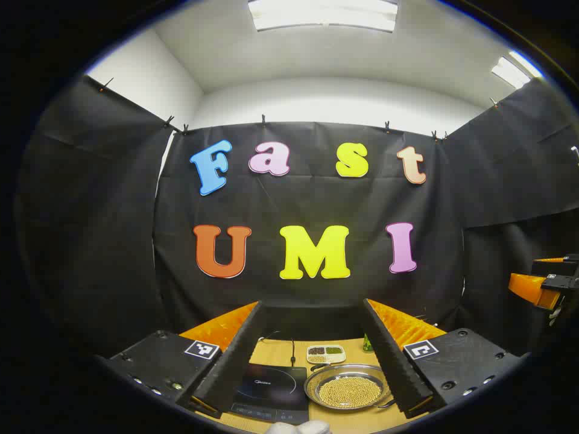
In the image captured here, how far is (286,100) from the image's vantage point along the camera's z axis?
1495 millimetres

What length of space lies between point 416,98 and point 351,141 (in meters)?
1.288

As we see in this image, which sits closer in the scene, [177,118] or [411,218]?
[411,218]

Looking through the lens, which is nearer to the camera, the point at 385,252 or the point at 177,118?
the point at 385,252

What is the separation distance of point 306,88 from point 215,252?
5.933 ft

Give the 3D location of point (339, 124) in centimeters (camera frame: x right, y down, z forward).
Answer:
(29.4, -66.4, 105.3)

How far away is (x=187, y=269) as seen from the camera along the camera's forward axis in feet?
2.813

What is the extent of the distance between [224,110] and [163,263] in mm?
1636

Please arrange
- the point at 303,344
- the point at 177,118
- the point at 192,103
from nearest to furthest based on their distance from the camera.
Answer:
the point at 303,344 < the point at 177,118 < the point at 192,103

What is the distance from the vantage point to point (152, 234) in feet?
2.846

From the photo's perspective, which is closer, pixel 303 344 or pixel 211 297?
pixel 303 344

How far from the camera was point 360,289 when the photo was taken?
827 millimetres

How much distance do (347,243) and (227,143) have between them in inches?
36.42

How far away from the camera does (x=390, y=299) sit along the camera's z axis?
0.802 m

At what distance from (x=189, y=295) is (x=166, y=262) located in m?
0.226

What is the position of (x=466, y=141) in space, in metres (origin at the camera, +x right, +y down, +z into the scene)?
(1.025, -0.533, 0.695)

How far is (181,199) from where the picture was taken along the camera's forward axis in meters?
0.951

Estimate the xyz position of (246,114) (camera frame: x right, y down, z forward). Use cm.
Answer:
(-42.7, -105.8, 152.0)

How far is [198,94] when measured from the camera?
5.297ft

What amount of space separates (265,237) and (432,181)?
101.8cm

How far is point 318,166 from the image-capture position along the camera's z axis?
3.238 ft

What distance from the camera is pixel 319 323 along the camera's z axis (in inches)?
30.62

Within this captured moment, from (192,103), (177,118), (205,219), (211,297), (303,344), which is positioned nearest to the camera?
(303,344)
